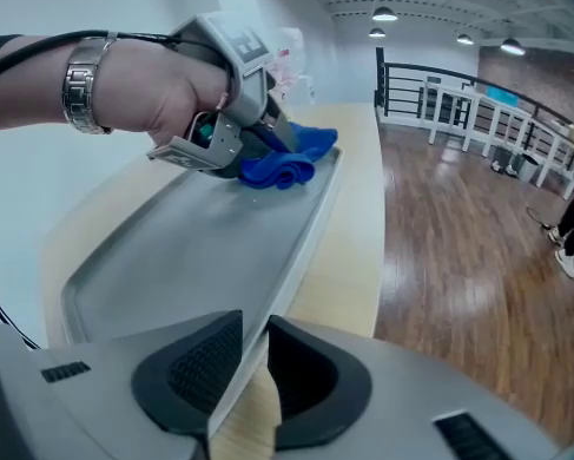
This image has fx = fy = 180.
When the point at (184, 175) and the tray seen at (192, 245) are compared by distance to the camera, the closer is the tray seen at (192, 245).
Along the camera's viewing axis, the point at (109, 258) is 17 centimeters out.
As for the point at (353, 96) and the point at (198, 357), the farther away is the point at (353, 96).
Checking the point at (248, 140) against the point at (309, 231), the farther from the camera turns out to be the point at (248, 140).
